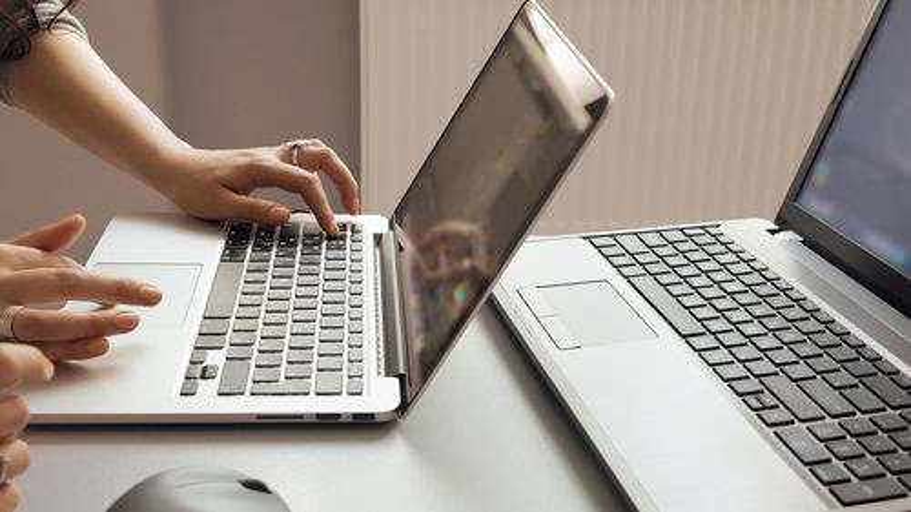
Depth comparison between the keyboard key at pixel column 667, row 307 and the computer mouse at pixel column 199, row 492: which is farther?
the keyboard key
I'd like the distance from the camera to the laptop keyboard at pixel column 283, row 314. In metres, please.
around 1.05 m
